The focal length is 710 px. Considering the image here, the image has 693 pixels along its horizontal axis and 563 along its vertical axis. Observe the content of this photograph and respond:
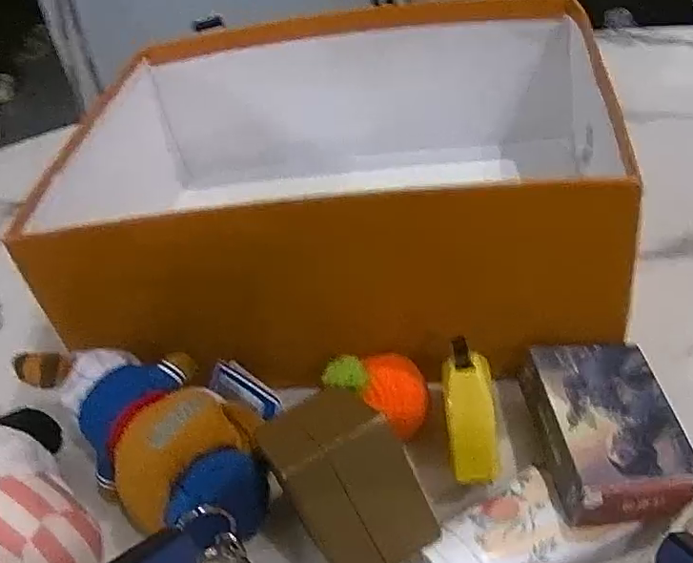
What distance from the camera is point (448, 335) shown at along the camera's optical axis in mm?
301

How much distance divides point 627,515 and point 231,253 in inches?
7.35

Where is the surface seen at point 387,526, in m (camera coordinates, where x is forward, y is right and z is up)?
(0.235, 0.013, -0.084)

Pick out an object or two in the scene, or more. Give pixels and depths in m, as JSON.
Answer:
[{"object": "blue-and-brown plush", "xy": [174, 440], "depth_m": 0.270}, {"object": "yellow toy", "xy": [474, 425], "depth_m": 0.262}, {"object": "brown box", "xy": [350, 487], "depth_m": 0.230}, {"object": "white tube", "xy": [501, 559], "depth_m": 0.235}, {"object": "picture box", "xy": [607, 429], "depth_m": 0.256}, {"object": "empty orange box", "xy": [336, 287], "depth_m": 0.293}]

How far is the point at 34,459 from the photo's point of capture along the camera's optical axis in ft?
0.903

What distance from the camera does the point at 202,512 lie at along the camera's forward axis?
9.75 inches

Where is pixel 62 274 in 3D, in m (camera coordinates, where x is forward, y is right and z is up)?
(0.303, -0.128, 0.006)

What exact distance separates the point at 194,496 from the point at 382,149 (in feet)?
0.898

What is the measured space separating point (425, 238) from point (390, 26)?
0.191 m

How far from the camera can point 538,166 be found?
42.8 cm

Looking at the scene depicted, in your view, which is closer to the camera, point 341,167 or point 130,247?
point 130,247

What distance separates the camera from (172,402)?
0.287 metres

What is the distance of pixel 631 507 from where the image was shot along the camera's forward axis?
239 millimetres

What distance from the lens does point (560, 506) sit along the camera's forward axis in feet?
0.826

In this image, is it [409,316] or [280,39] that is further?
[280,39]

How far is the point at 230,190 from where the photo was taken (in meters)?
0.472

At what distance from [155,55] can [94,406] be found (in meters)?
0.240
